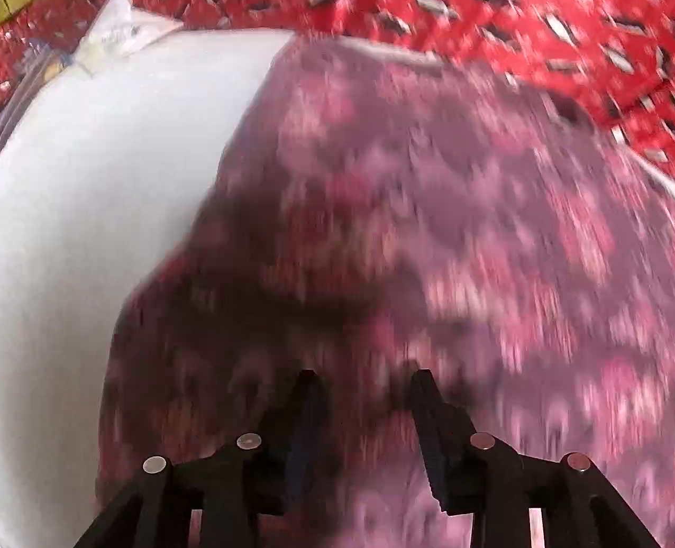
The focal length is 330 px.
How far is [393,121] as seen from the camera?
212 mm

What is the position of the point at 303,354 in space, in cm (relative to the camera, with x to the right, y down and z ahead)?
(-1.5, 3.4, 13.6)

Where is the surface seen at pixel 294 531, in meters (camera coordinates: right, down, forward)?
(-0.020, 0.104, 0.102)

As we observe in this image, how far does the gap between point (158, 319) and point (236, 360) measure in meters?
0.046

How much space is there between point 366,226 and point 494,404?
10.9cm

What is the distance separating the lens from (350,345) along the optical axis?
0.457 feet

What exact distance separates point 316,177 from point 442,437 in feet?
0.488

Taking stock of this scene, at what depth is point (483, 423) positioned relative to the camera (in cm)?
12.4

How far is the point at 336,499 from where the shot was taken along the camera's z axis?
109mm

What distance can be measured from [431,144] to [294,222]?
0.111 meters

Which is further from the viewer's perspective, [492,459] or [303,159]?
[303,159]

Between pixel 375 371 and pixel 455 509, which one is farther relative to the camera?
pixel 375 371

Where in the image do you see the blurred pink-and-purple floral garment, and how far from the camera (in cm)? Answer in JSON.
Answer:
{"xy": [439, 233], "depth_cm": 17.0}

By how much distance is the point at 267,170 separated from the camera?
0.602 ft

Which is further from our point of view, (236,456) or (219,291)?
(219,291)

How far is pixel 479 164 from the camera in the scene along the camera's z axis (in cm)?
20.0

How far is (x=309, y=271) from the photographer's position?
154 millimetres

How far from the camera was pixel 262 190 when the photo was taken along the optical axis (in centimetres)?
17.6
